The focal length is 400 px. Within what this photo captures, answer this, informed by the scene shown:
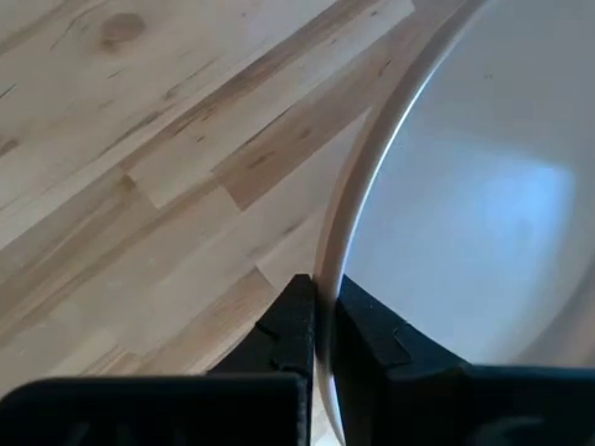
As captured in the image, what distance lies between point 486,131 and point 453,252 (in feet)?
0.138

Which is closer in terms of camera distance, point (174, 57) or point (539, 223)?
point (539, 223)

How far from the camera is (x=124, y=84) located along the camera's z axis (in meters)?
0.267

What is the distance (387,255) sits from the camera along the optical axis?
12.7cm

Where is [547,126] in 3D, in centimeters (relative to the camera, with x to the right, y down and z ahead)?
(9.0, -3.5, 14.8)

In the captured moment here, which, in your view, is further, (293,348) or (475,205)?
(475,205)

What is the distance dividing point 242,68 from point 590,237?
0.241 metres

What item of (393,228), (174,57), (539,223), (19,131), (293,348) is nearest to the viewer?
(293,348)

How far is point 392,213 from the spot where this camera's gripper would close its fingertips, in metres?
0.034

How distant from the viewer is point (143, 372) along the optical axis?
31.8cm

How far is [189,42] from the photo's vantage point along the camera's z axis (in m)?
0.279

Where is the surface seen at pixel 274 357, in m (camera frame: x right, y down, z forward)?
(-0.004, 0.021, 0.063)

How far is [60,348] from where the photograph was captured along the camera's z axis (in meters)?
0.285

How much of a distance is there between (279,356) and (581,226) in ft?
0.566

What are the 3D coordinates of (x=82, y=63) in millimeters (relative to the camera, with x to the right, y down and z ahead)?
(-138, -102, 253)

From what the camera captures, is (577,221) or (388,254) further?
(577,221)

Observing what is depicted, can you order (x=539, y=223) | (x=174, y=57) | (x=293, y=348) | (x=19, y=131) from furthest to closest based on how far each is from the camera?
(x=174, y=57) > (x=19, y=131) > (x=539, y=223) > (x=293, y=348)

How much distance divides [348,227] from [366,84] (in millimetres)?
291

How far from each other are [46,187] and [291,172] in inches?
7.10

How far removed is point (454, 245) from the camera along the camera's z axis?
0.472ft

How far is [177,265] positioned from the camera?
0.311m

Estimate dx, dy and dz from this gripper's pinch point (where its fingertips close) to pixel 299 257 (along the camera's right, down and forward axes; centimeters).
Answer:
(-0.5, 1.2, 25.1)

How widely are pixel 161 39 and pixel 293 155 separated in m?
0.130

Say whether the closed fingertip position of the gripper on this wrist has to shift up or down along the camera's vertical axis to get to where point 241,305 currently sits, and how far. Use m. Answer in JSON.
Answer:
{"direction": "down", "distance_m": 0.052}

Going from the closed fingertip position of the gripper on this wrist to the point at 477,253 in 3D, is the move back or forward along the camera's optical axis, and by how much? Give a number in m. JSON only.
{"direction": "forward", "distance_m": 0.042}

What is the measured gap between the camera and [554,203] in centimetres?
16.6

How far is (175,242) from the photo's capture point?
12.07 inches
